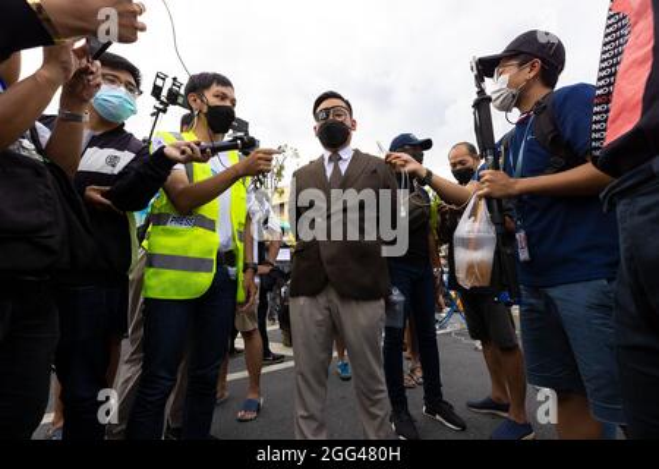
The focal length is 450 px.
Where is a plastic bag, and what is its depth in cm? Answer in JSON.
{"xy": [475, 246], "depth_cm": 160.7}
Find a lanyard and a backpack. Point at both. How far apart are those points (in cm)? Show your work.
Lanyard: pixel (522, 151), depth ≈ 157.9 cm
Backpack: pixel (548, 138), depth ≈ 145.0 cm
Offset across the image ≈ 3.6 cm
Depth offset = 157.9 − 145.0 = 12.9 cm
Straight-line distance = √(offset across the image² + depth offset²) = √(3.6² + 12.9²) = 13.4 cm
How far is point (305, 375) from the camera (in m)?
1.823
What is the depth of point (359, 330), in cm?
178.9
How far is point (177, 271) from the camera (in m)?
1.645
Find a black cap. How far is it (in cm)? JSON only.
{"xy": [529, 47], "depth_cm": 164.1}
